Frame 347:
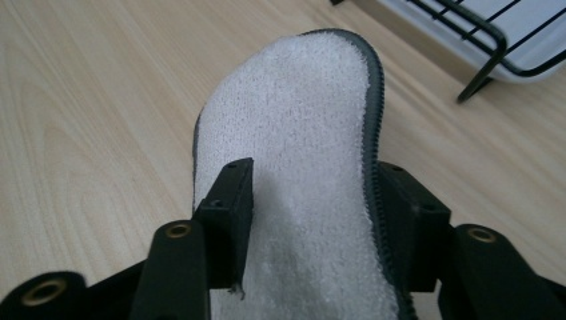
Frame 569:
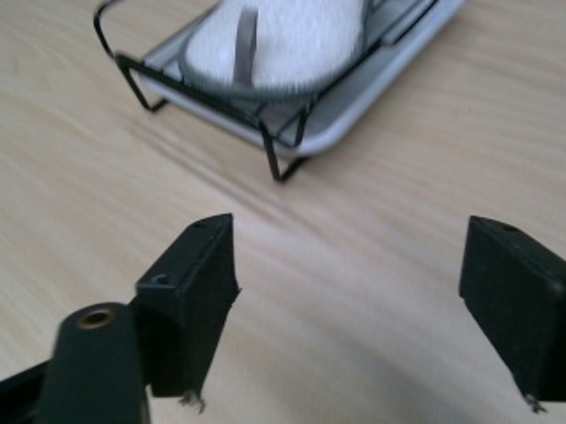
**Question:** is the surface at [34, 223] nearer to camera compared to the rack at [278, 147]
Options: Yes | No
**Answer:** No

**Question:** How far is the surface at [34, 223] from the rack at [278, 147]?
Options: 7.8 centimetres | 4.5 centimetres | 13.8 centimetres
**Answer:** 13.8 centimetres

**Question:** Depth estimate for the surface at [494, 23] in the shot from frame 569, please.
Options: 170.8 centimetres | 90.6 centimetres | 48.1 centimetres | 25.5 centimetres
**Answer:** 25.5 centimetres

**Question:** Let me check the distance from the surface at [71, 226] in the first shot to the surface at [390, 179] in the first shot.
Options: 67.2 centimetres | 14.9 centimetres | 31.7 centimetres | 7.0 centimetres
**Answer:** 14.9 centimetres

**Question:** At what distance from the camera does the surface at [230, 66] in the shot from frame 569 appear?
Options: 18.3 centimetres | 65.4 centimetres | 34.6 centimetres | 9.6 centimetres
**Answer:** 18.3 centimetres

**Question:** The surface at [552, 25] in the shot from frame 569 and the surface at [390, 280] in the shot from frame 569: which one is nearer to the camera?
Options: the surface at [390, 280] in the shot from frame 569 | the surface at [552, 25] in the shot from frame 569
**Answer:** the surface at [390, 280] in the shot from frame 569

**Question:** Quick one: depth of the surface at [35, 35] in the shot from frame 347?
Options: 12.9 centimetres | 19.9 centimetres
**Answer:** 19.9 centimetres

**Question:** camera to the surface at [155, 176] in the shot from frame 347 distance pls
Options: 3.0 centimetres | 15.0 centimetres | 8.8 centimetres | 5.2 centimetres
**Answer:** 15.0 centimetres

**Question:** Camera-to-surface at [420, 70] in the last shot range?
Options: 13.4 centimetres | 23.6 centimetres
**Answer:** 23.6 centimetres

